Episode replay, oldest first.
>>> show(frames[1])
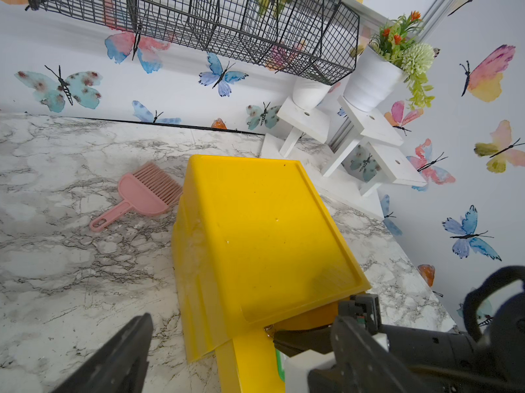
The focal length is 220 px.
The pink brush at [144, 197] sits 42 cm from the gripper's fingertips.
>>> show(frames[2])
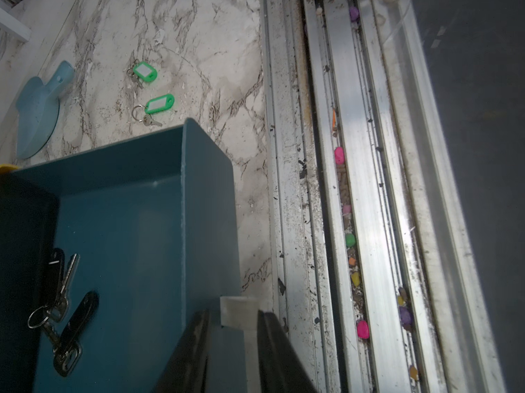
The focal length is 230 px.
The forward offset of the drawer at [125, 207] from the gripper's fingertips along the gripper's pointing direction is 11 cm.
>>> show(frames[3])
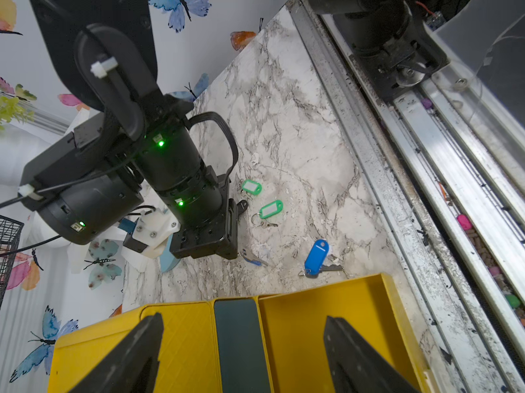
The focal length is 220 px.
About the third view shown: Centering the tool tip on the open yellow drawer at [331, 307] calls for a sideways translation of 12 cm to the right.
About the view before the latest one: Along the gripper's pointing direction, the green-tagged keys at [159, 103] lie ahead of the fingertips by 26 cm.
